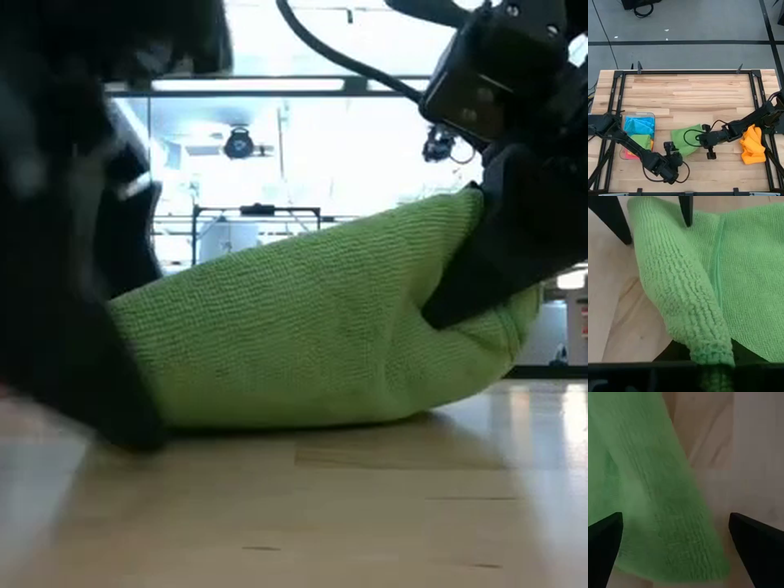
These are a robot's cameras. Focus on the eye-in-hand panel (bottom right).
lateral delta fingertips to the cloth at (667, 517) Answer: Left 7 mm
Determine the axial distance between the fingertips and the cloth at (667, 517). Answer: 17 mm
